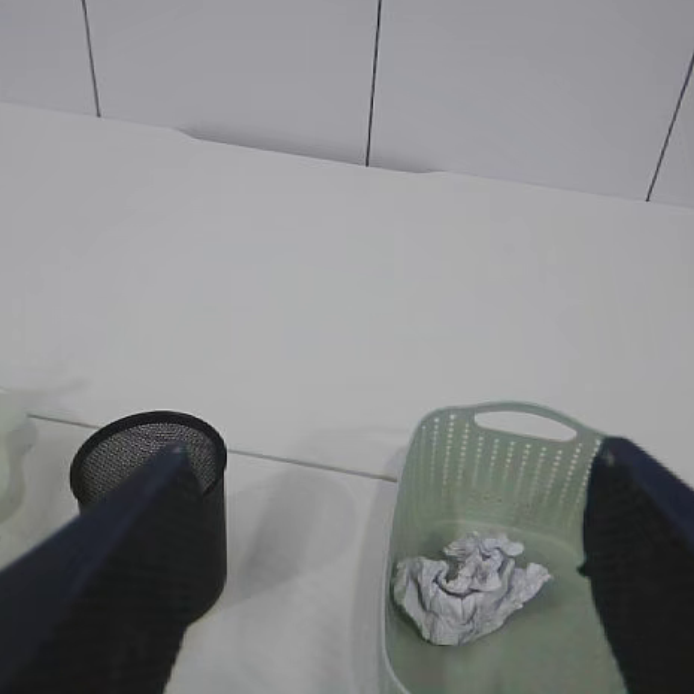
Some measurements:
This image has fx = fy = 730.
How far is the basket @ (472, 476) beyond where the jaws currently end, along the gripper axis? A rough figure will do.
Around 13 in to go.
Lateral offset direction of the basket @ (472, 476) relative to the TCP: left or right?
Right, judging by the image.
